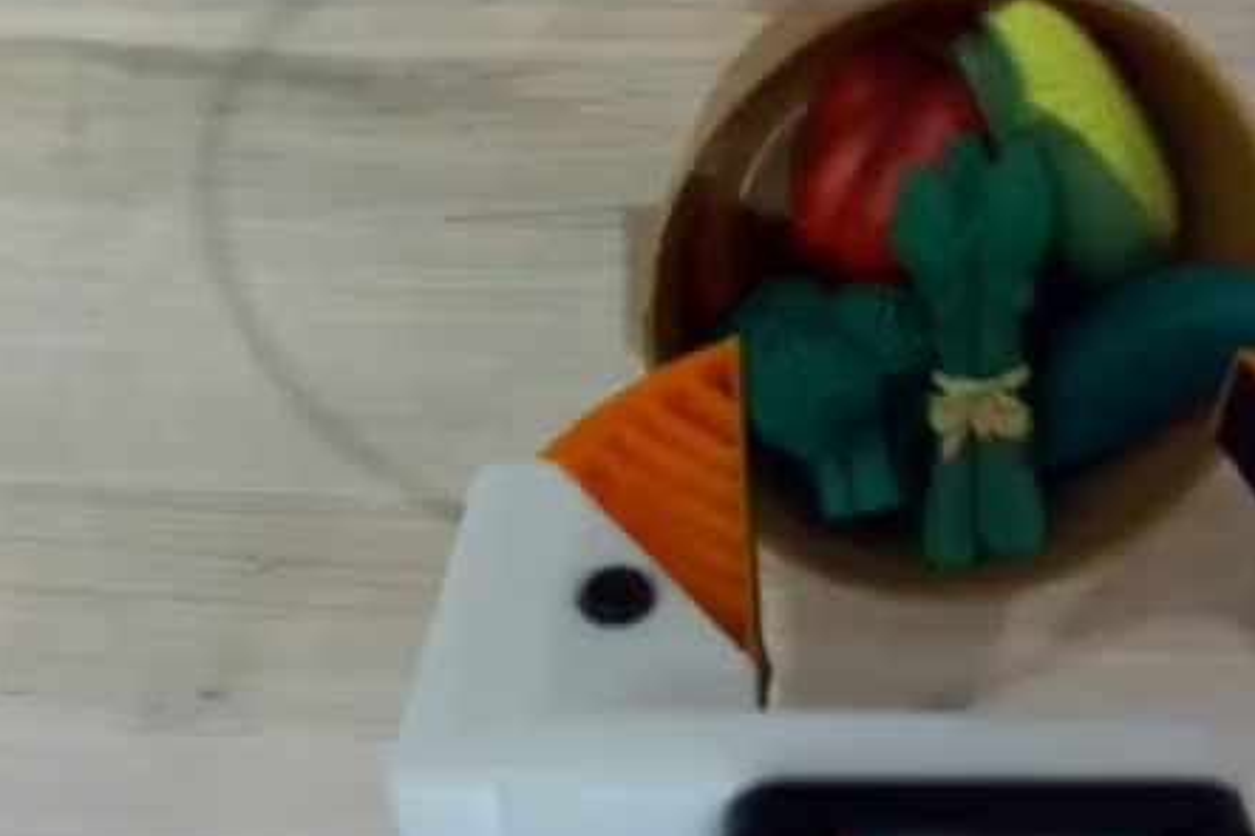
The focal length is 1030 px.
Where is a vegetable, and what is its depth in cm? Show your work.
Position in the image: (890, 103)
Edge pixels: (816, 254), (931, 55)
Span in pixels = √((931 - 816)² + (254 - 55)²) = 230 px
True span ≈ 5.3 cm
Distance = focal length · true span / span in pixels = 1030 · 5.3 / 230 = 23.7 cm
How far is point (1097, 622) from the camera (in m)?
0.350
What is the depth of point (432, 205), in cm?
31.1
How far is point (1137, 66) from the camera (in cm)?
21.7
